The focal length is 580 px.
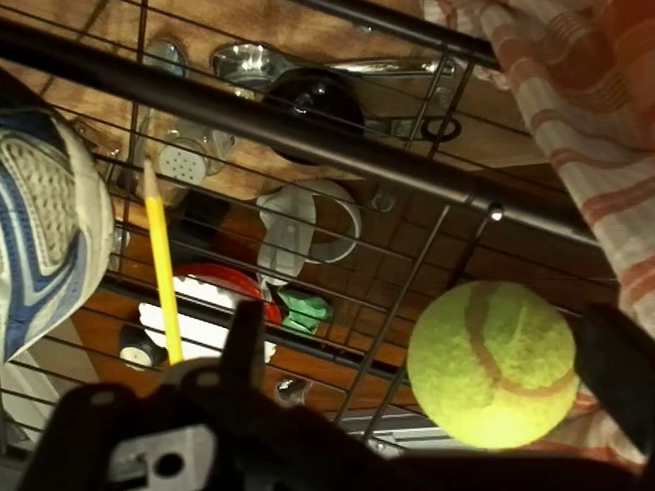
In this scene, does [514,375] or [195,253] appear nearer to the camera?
[514,375]

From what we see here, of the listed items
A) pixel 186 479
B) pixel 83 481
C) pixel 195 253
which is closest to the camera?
pixel 83 481

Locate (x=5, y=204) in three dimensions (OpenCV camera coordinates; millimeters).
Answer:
(-113, -14, 201)

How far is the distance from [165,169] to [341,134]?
11.63 inches

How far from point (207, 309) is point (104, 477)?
1.425ft

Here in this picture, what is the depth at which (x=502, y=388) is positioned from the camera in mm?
200

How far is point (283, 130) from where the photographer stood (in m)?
0.21

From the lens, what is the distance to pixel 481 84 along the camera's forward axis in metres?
0.50

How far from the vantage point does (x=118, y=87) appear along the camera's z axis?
0.687 feet

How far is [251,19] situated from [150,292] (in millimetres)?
251

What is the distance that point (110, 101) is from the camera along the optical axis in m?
0.55

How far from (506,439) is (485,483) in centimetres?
12.8

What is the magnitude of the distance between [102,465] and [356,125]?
1.430ft

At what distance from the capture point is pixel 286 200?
0.56 meters

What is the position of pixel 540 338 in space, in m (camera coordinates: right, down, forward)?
(0.074, 0.032, 0.205)

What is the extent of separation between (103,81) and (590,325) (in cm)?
17.7

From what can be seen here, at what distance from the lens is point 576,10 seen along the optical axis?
31.1 cm

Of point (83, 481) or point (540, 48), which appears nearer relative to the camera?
point (83, 481)

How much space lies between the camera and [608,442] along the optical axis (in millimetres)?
245

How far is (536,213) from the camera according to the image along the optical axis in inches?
8.49

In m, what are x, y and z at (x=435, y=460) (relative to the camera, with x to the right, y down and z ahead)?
(0.017, 0.034, 0.093)

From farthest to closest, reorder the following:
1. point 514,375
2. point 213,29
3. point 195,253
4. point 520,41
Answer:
1. point 195,253
2. point 213,29
3. point 520,41
4. point 514,375

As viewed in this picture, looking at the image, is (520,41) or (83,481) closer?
(83,481)
